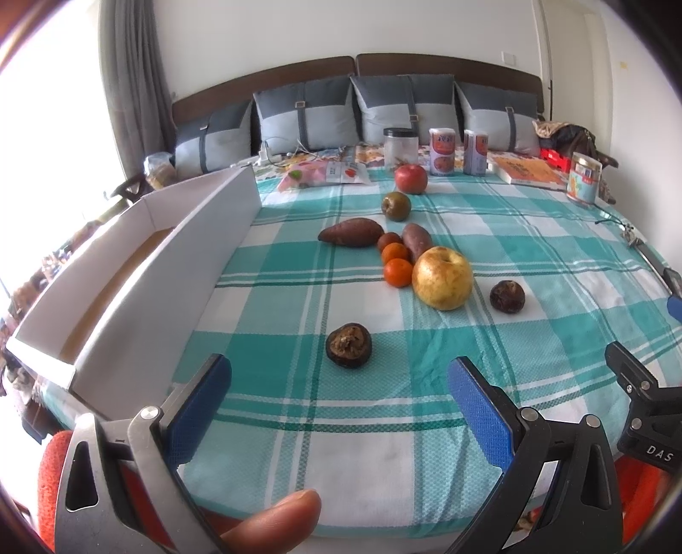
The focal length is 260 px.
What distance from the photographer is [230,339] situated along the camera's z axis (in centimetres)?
25.2

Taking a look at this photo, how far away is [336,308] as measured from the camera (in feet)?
0.89

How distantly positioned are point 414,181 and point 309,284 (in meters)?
0.30

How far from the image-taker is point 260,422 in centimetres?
18.1

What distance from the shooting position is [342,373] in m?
0.21

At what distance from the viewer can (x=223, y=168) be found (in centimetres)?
127.5

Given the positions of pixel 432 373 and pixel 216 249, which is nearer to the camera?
pixel 432 373

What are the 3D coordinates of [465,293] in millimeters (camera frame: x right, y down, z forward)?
(118, 10, 224)

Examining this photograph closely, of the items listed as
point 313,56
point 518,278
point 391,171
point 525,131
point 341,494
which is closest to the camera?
point 341,494

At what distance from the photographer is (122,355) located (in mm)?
154

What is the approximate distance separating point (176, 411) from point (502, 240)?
16.15 inches

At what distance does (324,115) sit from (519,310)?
4.268ft

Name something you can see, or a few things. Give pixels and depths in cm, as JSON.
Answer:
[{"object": "bed", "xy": [362, 448], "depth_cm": 15.8}, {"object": "white box", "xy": [141, 281], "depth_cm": 18.8}, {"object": "yellow apple", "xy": [443, 277], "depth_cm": 22.1}]

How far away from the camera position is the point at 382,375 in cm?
20.3

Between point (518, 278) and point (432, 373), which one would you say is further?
point (518, 278)

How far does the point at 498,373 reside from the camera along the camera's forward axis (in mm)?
183

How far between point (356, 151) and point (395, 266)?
3.471 feet

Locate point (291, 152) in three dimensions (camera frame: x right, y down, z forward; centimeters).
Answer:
(-23.9, -67.4, 123.9)
